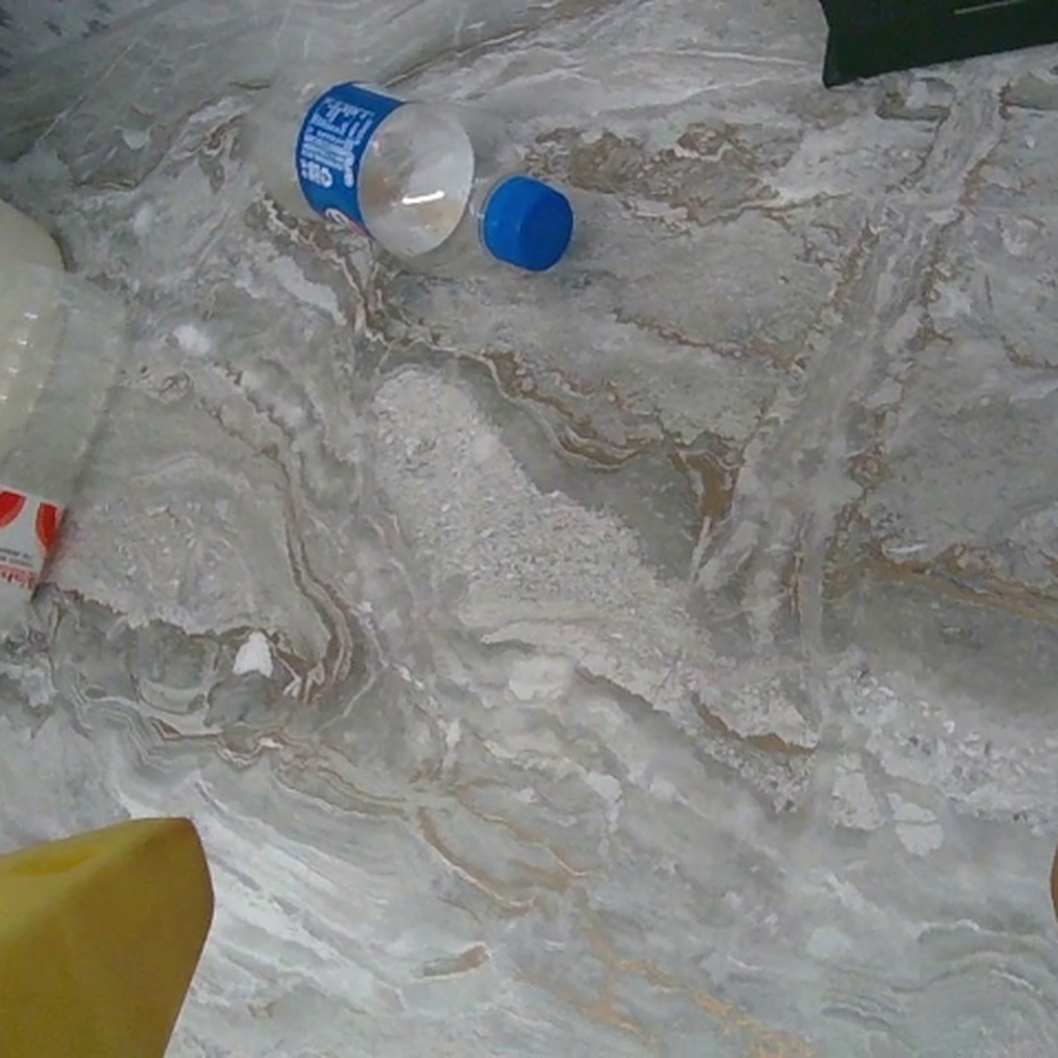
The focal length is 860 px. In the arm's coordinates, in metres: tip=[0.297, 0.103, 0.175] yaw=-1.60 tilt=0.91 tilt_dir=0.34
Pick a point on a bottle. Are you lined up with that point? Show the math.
Bottle: at (428, 177)
Going straight down, the gripper lands at: (885, 863)
Offset right in the image ≈ -0.126 m
Offset up in the image ≈ 0.237 m
Image right, in the arm's axes = (cos(yaw), sin(yaw)) = (cos(-1.60), sin(-1.60)) = (-0.029, -1.000)
Image up, in the arm's axes = (-sin(yaw), cos(yaw)) = (1.000, -0.029)
Move = offset right × image right + offset up × image up = -0.126 × (-0.029, -1.000) + 0.237 × (1.000, -0.029) = (0.241, 0.119) m
Goal = tip + move = (0.297, 0.103) + (0.241, 0.119) = (0.538, 0.222) m
Length of the move = √(0.241² + 0.119²) = 0.269 m
Lined up (within 0.02 m)? 0.269 ≥ 0.02, so no
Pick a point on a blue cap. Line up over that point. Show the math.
Blue cap: at (525, 230)
Going straight down, the gripper lands at: (885, 863)
Offset right in the image ≈ -0.090 m
Offset up in the image ≈ 0.207 m
Image right, in the arm's axes = (cos(yaw), sin(yaw)) = (cos(-1.60), sin(-1.60)) = (-0.029, -1.000)
Image up, in the arm's axes = (-sin(yaw), cos(yaw)) = (1.000, -0.029)
Move = offset right × image right + offset up × image up = -0.090 × (-0.029, -1.000) + 0.207 × (1.000, -0.029) = (0.210, 0.084) m
Goal = tip + move = (0.297, 0.103) + (0.210, 0.084) = (0.507, 0.187) m
Length of the move = √(0.210² + 0.084²) = 0.226 m
Already lined up (within 0.02 m)? 0.226 ≥ 0.02, so no
